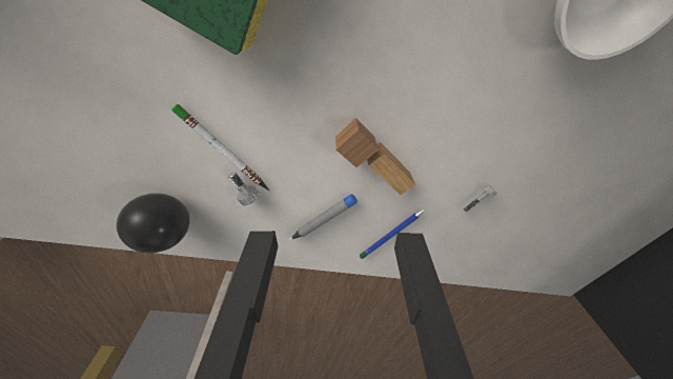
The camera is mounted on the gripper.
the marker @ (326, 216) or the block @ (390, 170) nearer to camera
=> block
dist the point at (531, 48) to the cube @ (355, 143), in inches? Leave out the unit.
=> 6.6
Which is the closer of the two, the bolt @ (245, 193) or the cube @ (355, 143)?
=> cube
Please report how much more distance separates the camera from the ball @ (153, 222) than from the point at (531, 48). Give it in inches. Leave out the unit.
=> 1.6
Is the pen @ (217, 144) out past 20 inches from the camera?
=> No
